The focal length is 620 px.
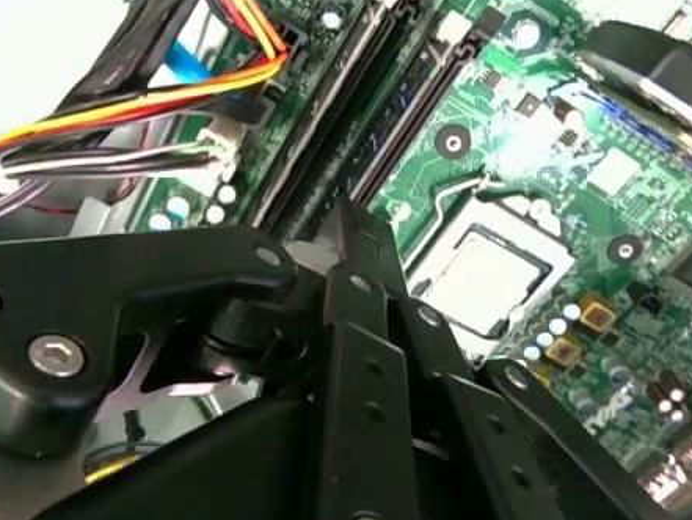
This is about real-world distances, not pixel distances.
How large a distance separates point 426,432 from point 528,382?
0.033 metres

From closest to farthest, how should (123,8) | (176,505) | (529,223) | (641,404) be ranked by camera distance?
(176,505)
(123,8)
(529,223)
(641,404)

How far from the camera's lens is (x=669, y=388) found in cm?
25.1

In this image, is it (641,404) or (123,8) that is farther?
(641,404)

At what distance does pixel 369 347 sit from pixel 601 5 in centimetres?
14.7

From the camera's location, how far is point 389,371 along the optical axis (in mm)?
96

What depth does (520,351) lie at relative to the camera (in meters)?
0.243

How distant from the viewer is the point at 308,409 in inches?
3.51

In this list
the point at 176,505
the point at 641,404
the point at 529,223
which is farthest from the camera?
the point at 641,404

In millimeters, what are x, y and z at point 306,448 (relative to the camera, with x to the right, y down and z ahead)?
(-5, 25, 80)

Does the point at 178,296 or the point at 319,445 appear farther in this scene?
the point at 178,296

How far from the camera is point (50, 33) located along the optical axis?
0.213m

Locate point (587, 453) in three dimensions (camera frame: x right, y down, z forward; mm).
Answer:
(42, 34, 110)

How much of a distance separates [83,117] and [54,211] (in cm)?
9.8

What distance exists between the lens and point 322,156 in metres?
0.208

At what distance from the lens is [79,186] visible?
23.5 centimetres

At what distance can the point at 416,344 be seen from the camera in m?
0.119

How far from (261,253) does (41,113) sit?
0.502ft

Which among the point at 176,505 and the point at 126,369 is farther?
the point at 126,369

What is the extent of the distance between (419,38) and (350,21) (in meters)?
0.022

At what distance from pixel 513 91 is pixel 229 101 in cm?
9.2

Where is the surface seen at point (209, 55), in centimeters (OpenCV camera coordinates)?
(-4.4, -6.6, 20.1)

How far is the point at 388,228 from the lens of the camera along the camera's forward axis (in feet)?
0.535
